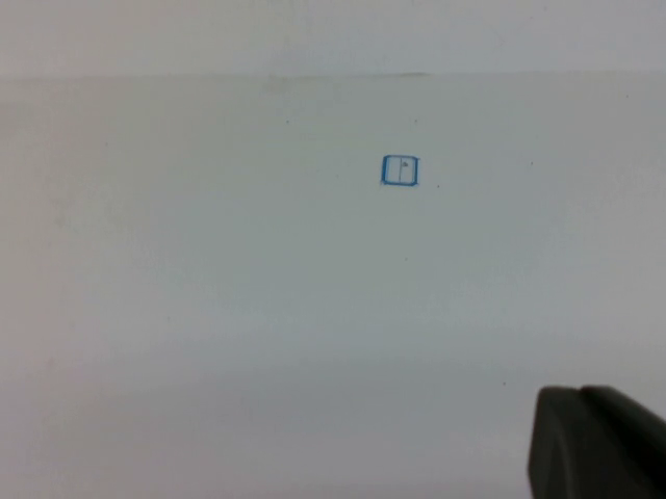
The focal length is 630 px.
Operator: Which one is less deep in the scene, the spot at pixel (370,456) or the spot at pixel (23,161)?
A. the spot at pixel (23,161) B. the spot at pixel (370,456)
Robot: B.
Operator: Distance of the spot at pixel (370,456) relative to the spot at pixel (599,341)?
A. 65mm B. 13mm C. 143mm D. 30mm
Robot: C.
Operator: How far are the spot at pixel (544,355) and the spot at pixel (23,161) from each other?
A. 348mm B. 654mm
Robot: A.
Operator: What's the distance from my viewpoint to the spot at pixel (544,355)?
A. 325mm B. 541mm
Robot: A.
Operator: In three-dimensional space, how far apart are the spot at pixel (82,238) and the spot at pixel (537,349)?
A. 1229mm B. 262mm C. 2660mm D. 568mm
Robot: B.
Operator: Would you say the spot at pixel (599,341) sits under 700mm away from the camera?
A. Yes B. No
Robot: A.
